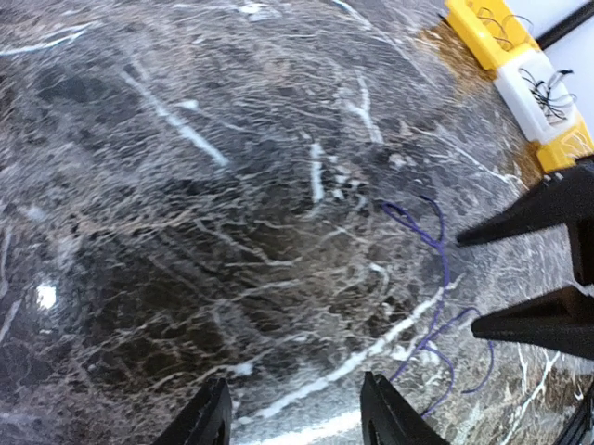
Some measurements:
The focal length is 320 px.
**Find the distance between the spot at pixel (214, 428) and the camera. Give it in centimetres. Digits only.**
8

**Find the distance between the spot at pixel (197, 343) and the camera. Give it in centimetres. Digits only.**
13

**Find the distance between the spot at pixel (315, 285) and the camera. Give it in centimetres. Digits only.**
16

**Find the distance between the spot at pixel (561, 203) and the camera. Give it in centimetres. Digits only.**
12

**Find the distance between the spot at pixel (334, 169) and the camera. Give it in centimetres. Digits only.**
19

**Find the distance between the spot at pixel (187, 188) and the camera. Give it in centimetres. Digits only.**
15

